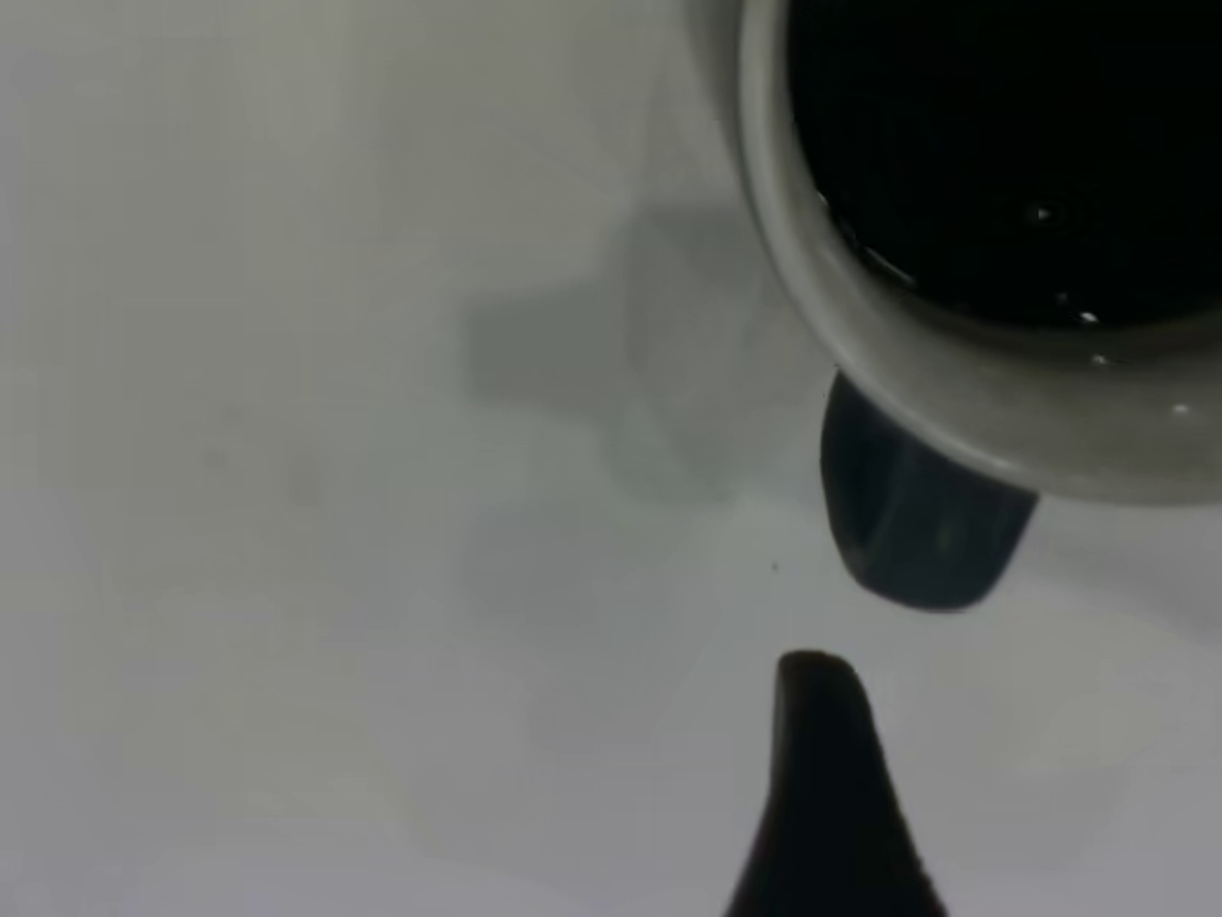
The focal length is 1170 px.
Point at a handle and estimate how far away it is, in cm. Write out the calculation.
Location: (927, 533)
Endpoints: (823, 464), (1001, 572)
Size in pixels = √((1001 - 823)² + (572 - 464)²) = 208 px
Physical size ≈ 4.4 cm
Distance from the camera = focal length · physical size / size in pixels = 1170 · 4.4 / 208 = 24.8 cm
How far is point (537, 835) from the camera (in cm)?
30.3
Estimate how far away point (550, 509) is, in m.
0.25
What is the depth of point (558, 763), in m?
0.29
